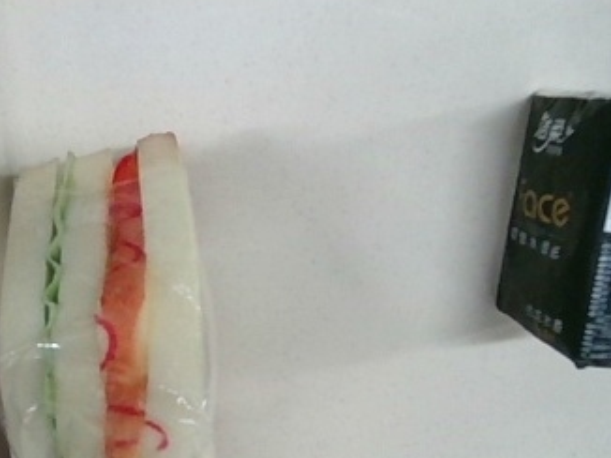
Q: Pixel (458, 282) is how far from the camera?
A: 261 mm
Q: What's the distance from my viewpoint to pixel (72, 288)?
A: 175 mm
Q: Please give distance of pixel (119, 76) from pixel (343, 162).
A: 78 mm
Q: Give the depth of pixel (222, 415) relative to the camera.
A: 254 mm
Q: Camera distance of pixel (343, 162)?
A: 245 mm
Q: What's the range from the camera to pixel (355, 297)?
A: 255 mm
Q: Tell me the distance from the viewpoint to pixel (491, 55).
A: 247 mm
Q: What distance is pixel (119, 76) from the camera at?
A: 226 mm
